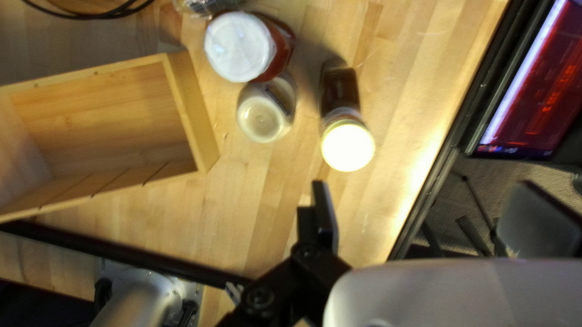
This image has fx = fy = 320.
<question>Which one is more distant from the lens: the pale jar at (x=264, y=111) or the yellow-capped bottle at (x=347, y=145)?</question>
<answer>The pale jar.</answer>
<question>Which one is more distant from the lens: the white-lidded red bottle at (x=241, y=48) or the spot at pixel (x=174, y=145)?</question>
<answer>The spot at pixel (x=174, y=145).</answer>
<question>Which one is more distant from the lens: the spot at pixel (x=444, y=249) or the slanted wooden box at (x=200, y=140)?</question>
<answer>The spot at pixel (x=444, y=249).</answer>
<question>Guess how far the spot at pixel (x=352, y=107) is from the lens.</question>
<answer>25.4 centimetres.</answer>
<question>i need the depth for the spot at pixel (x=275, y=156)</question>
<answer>44.3 centimetres.</answer>
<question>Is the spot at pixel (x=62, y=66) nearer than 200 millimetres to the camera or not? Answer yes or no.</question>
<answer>No.</answer>
